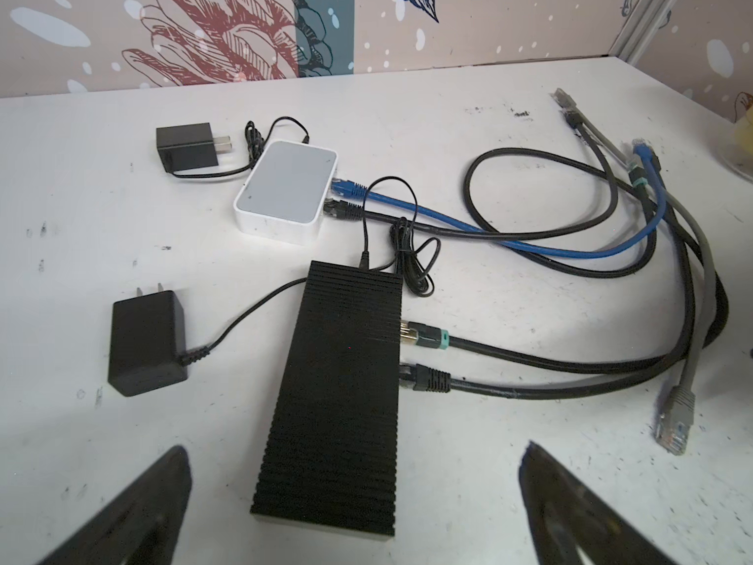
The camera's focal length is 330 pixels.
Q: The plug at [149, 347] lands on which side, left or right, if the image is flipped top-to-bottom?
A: left
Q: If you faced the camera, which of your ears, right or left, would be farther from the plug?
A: left
